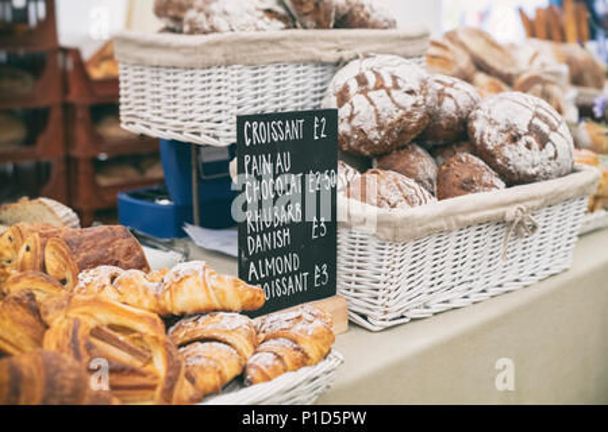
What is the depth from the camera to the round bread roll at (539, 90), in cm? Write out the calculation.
Edges: (513, 82), (566, 110)
Physical span across the view ≈ 24.4 cm
Span in pixels = √((566 - 513)² + (110 - 82)²) = 60 px
Focal length ≈ 610 px
Depth = focal length × physical span / span in pixels = 610 × 24.4 / 60 = 248.1 cm
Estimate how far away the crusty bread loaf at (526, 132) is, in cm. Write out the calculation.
Edges: (468, 138), (572, 138)
Physical span across the view ≈ 26.3 cm
Span in pixels = 572 - 468 = 104 px
Depth = focal length × physical span / span in pixels = 610 × 26.3 / 104 = 154.3 cm
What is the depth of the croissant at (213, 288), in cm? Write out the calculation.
Edges: (159, 297), (264, 292)
Physical span across the view ≈ 17.2 cm
Span in pixels = √((264 - 159)² + (297 - 292)²) = 105 px
Depth = focal length × physical span / span in pixels = 610 × 17.2 / 105 = 99.9 cm
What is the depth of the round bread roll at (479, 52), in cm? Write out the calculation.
Edges: (454, 28), (518, 76)
Physical span across the view ≈ 36.2 cm
Span in pixels = √((518 - 454)² + (76 - 28)²) = 80 px
Depth = focal length × physical span / span in pixels = 610 × 36.2 / 80 = 276.0 cm
